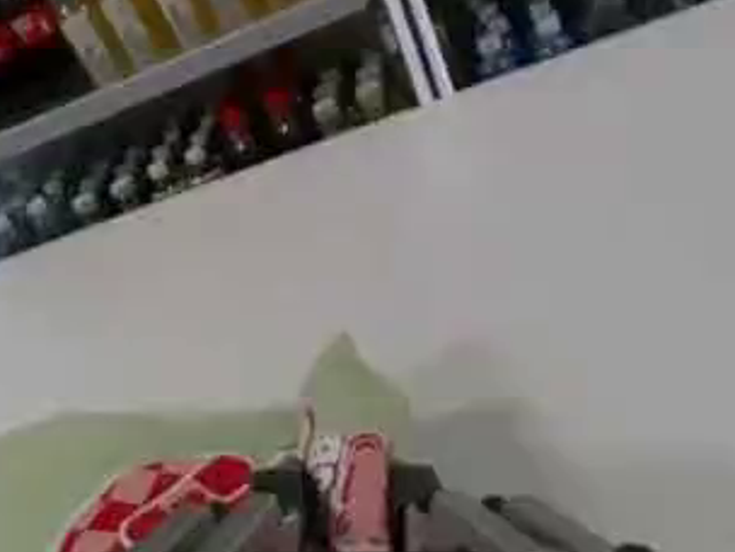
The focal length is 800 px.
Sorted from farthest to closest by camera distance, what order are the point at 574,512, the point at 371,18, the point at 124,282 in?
1. the point at 371,18
2. the point at 124,282
3. the point at 574,512

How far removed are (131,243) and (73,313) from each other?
0.07m

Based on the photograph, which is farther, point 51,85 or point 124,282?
point 51,85

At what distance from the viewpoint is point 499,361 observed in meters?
0.26

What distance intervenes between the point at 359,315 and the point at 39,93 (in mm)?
1077

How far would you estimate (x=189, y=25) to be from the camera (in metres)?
1.16

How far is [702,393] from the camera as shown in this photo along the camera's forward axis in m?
0.22

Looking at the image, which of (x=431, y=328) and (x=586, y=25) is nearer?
(x=431, y=328)

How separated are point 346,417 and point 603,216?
0.413ft

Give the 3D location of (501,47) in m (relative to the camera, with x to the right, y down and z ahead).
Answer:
(0.189, -0.323, 1.165)

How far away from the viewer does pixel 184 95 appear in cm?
140.3

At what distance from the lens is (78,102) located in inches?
46.60

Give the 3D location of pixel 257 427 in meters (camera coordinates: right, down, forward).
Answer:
(-0.040, 0.054, 0.283)

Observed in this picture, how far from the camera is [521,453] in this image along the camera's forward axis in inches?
8.99

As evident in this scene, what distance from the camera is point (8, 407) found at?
1.195 ft

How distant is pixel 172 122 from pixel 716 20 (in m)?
1.14

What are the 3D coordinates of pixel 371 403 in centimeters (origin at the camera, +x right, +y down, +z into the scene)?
(0.1, 4.3, 27.1)

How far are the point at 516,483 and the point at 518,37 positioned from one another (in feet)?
3.54

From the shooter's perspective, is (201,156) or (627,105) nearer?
(627,105)

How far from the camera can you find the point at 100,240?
495 mm

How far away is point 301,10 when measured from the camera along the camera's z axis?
1115 millimetres

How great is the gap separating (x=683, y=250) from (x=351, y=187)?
0.18 m

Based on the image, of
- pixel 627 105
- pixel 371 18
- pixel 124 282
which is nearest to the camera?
pixel 627 105
